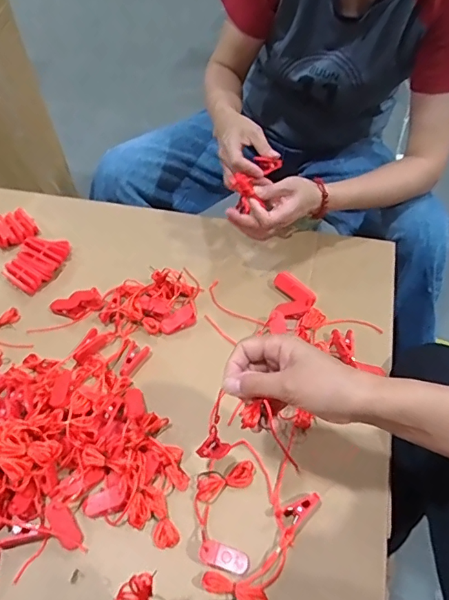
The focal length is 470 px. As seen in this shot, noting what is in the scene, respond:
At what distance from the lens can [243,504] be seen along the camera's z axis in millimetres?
509

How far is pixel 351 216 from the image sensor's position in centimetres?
83.5

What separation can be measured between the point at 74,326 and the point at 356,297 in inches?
15.50

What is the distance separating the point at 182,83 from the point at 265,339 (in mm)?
1476

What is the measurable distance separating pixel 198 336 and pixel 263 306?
0.10 meters

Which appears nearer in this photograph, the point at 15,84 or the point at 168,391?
the point at 168,391

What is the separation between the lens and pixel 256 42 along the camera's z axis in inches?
29.89

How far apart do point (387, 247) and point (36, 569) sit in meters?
0.61

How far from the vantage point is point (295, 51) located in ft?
2.50

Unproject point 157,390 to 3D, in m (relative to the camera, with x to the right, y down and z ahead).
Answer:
(-0.084, 0.112, 0.591)

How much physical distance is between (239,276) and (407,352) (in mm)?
252

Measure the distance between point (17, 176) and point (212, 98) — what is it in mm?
527

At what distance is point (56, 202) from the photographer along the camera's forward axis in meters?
0.80

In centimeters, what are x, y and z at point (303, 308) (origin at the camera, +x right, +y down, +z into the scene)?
(10.6, 1.1, 63.5)

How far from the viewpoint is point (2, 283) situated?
0.70m

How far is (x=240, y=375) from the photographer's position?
39.8cm

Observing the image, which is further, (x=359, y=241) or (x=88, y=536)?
(x=359, y=241)

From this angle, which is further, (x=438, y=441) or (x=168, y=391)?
(x=168, y=391)

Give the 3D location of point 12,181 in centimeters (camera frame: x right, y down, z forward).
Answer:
(-46.2, -25.8, 102.9)

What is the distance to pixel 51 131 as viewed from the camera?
115.1 centimetres

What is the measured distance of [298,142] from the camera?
2.922 feet

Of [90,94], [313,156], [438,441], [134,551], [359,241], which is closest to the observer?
[438,441]

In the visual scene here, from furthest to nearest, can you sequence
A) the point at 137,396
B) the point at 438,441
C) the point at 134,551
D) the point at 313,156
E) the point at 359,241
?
the point at 313,156 > the point at 359,241 > the point at 137,396 > the point at 134,551 > the point at 438,441
